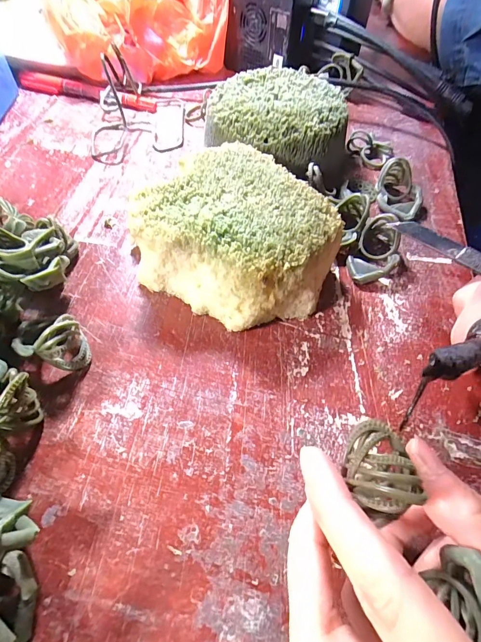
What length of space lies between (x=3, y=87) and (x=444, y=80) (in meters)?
0.38

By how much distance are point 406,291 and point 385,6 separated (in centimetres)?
43.1

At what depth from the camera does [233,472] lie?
15.4cm

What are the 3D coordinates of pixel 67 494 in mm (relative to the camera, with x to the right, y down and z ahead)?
(-74, 74, 147)

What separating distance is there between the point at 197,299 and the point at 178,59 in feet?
0.92

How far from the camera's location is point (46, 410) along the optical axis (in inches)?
6.60

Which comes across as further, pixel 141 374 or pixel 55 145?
pixel 55 145

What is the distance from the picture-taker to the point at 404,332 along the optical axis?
0.20 metres

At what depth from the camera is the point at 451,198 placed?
0.26 m

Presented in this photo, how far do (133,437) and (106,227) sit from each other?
0.14 m

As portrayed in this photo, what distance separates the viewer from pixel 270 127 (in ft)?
0.76

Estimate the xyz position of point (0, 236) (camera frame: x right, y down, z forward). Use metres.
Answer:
(-0.133, -0.047, 0.192)

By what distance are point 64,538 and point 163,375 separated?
0.08 m

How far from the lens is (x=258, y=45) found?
12.97 inches

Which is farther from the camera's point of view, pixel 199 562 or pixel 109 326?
pixel 109 326

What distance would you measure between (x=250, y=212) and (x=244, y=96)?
12.4cm

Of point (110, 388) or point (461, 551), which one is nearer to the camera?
point (461, 551)

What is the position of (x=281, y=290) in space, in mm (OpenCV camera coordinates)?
(21, -15, 178)

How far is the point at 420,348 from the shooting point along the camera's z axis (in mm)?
189

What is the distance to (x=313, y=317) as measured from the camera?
0.20 meters

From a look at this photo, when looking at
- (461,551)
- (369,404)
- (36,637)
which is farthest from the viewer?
(369,404)

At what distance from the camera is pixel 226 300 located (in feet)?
0.60

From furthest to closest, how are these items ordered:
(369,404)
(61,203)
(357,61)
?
(357,61), (61,203), (369,404)
